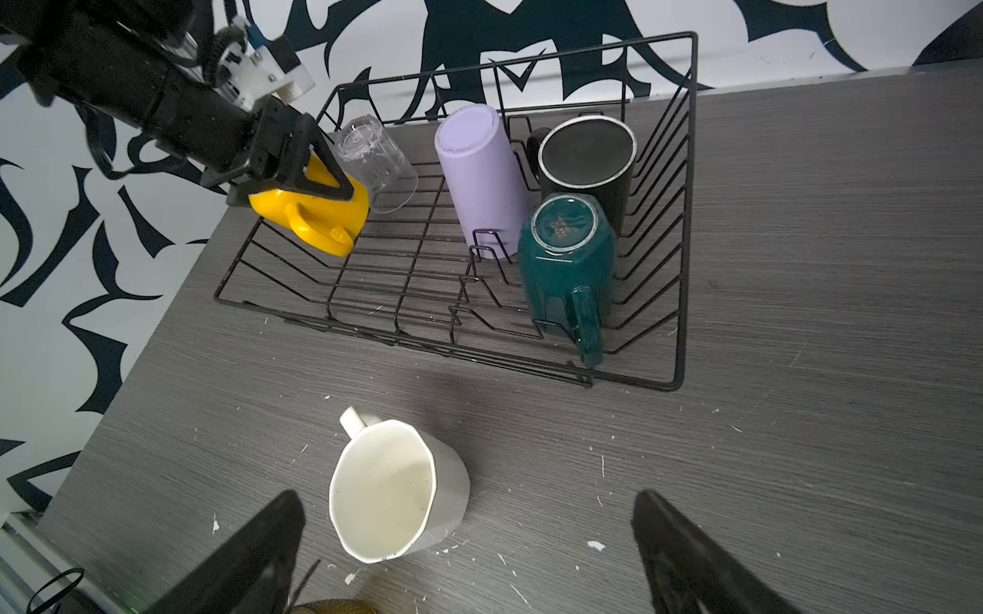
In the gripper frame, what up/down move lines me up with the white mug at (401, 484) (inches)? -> down 7.2 inches
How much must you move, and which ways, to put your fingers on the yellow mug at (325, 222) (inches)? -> left 6.0 inches, then up 0.2 inches, then forward 11.3 inches
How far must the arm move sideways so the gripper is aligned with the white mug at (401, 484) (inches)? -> left 2.6 inches
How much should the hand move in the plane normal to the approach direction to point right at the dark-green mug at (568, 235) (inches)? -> right 2.5 inches, then up 0.9 inches
